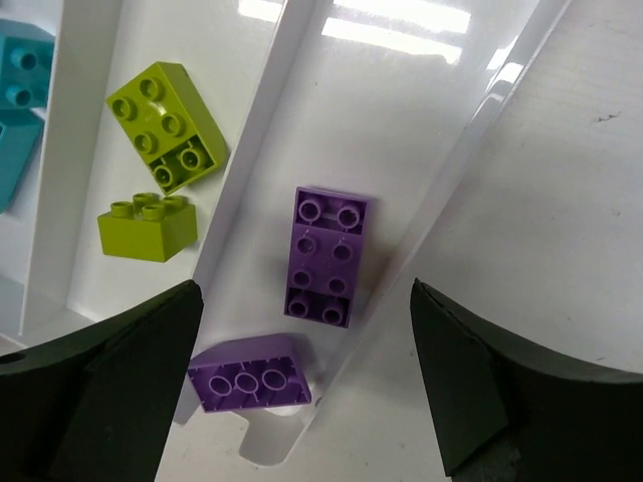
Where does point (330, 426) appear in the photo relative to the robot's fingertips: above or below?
Below.
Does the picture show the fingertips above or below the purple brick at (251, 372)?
Above.
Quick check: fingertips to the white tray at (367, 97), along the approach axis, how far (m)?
Around 0.071 m.
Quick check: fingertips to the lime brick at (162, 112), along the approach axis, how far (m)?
Around 0.065 m.
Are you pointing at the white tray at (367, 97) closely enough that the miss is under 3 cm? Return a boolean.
False
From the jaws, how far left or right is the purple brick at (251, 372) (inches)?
Left 1.2 in.
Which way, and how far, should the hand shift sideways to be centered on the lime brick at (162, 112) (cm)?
Left 6.1 cm.
